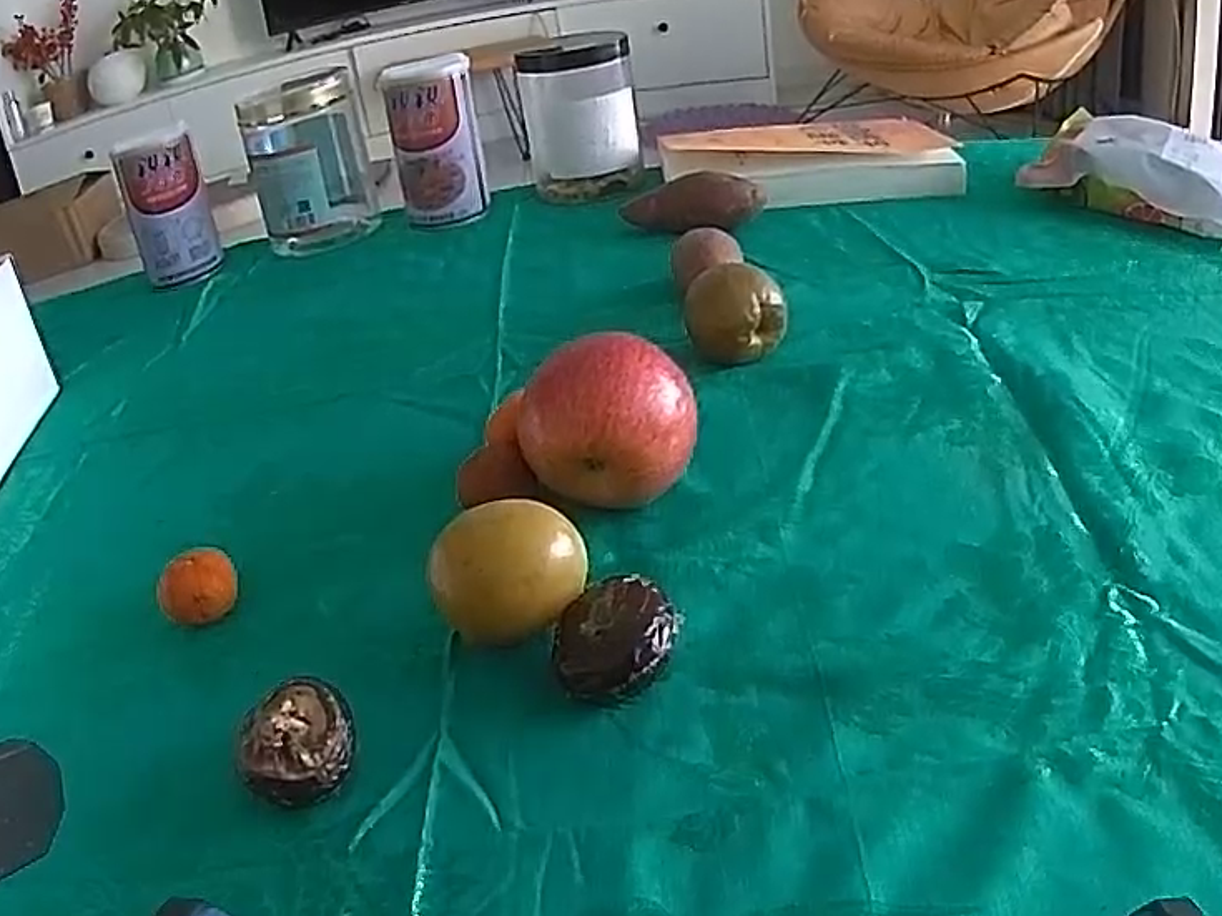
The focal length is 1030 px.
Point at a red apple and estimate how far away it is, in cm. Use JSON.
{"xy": [606, 418], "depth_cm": 35.4}
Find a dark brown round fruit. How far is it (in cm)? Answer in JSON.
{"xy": [291, 747], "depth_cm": 28.3}
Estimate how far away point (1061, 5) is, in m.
1.629
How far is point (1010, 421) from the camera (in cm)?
41.8
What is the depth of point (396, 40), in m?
2.530
